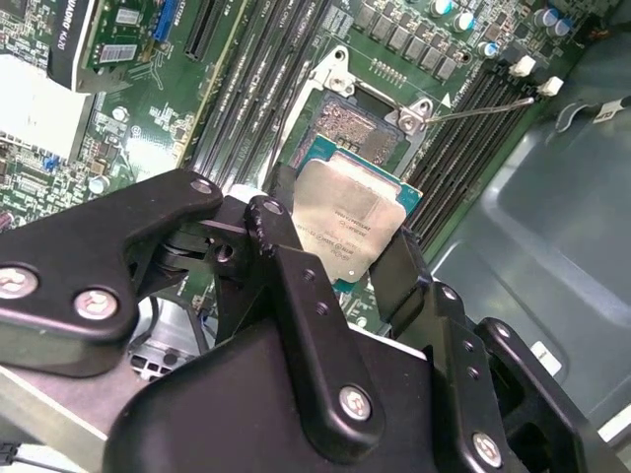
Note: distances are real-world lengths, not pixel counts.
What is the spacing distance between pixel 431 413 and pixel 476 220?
192mm

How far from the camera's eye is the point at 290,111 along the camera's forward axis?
221 mm

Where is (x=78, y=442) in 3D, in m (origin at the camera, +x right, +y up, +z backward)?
(-0.034, -0.030, -0.055)

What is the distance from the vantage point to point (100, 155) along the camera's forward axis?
22.7cm

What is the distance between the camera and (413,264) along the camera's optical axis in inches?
5.14

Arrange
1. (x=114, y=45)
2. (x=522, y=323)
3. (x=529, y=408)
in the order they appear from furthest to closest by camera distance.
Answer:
(x=522, y=323), (x=114, y=45), (x=529, y=408)

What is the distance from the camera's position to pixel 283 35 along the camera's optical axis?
0.204 meters

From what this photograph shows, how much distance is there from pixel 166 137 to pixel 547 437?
0.220 metres

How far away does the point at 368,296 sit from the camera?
280 millimetres

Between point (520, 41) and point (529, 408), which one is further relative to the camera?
point (520, 41)

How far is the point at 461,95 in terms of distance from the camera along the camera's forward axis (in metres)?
0.223

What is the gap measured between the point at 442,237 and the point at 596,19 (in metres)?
0.146

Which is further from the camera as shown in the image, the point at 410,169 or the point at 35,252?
the point at 410,169

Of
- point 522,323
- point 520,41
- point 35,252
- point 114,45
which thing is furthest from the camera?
point 520,41

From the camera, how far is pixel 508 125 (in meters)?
0.230

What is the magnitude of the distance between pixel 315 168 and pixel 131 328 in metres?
0.087

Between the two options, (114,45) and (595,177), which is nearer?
(114,45)

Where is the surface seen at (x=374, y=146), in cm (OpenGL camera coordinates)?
(3.6, 5.2, -23.1)

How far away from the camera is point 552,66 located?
0.219m

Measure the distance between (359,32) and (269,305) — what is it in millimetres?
174

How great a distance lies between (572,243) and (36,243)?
0.200m

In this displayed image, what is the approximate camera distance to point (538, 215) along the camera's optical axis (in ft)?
0.670

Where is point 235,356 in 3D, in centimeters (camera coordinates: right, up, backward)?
(-1.4, -2.1, -6.7)
